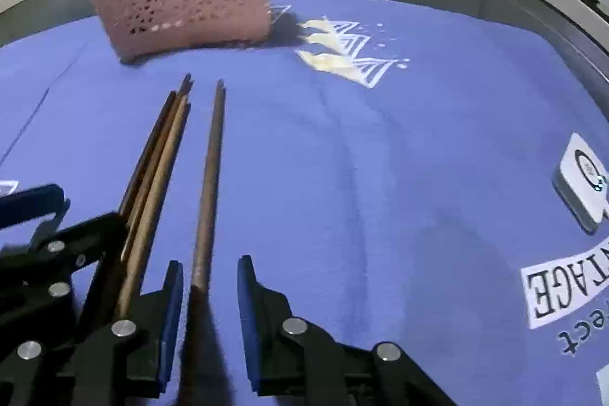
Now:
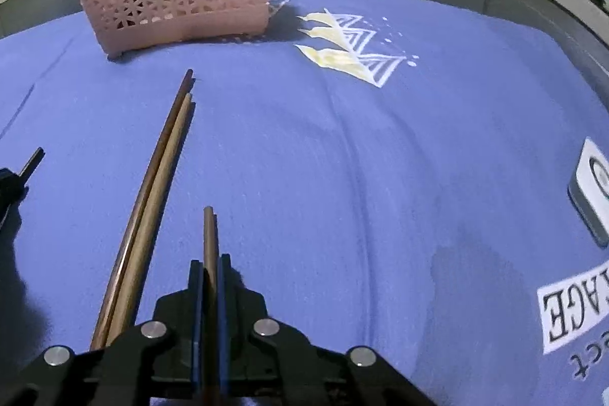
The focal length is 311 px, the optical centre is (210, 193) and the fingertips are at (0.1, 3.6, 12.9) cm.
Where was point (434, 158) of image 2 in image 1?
[421, 151]
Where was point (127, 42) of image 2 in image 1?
[140, 47]
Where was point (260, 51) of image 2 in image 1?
[262, 56]
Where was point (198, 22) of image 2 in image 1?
[205, 29]
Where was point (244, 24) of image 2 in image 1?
[248, 31]
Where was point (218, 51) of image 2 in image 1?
[224, 55]
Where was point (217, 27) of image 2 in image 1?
[223, 33]
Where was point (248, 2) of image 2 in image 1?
[251, 11]
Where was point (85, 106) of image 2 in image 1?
[100, 107]
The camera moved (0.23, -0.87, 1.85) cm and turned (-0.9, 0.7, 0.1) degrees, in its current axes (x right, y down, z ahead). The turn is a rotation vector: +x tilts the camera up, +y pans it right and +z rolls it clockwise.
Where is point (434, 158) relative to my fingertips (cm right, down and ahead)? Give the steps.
Same point in image 1: (421, 151)
Lens distortion: too large to triangulate
Depth ≈ 13.6 cm
Right of the camera ≈ 12.2 cm
Down from the camera ≈ -1.9 cm
Offset = (right, down, depth) - fingertips = (12.2, -1.9, 13.6) - (0.1, 3.6, 12.9) = (12.1, -5.5, 0.7) cm
Between the fingers? no
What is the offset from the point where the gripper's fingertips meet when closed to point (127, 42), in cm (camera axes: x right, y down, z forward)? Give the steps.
Same point in image 1: (140, 47)
Lens distortion: too large to triangulate
Depth ≈ 24.5 cm
Right of the camera ≈ -7.3 cm
Down from the camera ≈ -13.4 cm
Offset = (right, down, depth) - fingertips = (-7.3, -13.4, 24.5) - (0.1, 3.6, 12.9) = (-7.4, -17.0, 11.6) cm
Between the fingers? no
